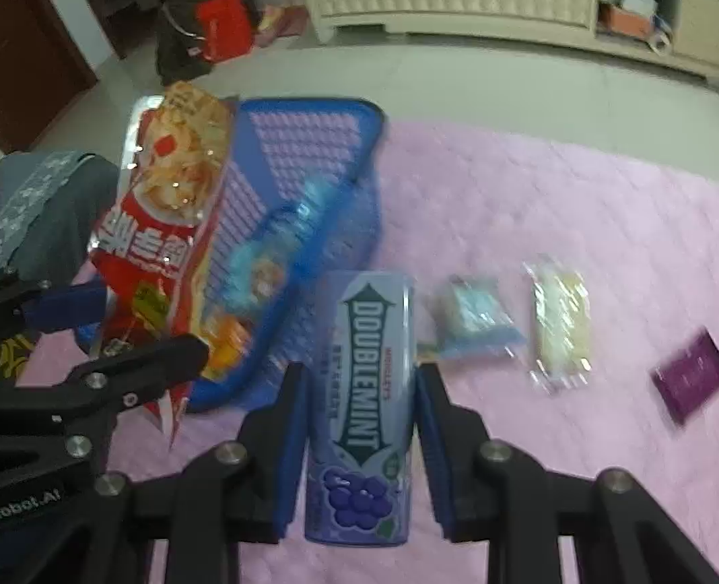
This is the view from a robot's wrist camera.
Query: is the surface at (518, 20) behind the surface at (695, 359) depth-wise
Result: Yep
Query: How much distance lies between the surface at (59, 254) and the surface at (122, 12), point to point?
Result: 3.525 m
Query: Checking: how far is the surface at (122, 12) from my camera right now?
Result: 2.613 m
